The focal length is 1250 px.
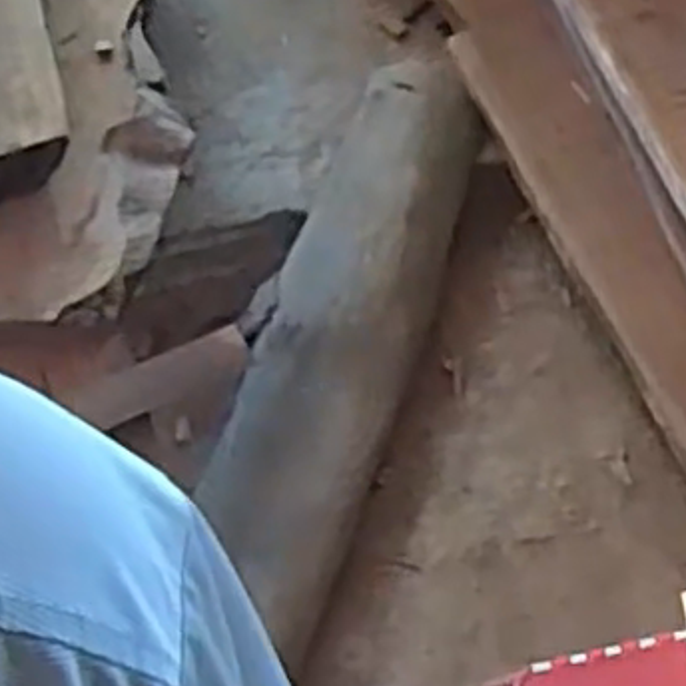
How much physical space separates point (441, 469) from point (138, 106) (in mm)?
600

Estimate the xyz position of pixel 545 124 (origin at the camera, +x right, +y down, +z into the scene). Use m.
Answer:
(0.283, -0.306, 1.745)

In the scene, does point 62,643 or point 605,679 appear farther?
point 605,679

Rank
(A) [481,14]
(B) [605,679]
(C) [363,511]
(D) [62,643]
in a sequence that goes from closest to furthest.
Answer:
(D) [62,643] → (B) [605,679] → (C) [363,511] → (A) [481,14]

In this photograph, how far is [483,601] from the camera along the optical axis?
5.093ft

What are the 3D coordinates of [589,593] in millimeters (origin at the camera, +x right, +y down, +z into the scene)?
(303, 307, 1543)

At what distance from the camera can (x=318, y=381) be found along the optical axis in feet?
4.990

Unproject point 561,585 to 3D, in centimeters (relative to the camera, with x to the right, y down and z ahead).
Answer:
(27.0, 29.9, 155.1)

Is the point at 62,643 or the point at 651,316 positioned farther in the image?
the point at 651,316

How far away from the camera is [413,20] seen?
1.879 metres

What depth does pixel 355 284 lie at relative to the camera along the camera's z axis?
5.561ft

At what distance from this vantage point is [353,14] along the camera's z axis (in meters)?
1.905

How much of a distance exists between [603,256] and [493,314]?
169mm

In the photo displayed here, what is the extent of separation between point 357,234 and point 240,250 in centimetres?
16.6

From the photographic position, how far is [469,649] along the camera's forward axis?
5.015 ft

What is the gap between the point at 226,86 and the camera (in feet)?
6.093

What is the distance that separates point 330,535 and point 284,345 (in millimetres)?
275

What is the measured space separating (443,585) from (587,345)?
1.292ft

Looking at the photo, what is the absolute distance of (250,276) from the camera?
1.725 m

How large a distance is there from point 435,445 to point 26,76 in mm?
692

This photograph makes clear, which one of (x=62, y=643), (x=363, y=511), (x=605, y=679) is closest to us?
(x=62, y=643)

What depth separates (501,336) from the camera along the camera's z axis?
1.733 metres

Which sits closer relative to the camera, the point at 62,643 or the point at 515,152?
the point at 62,643
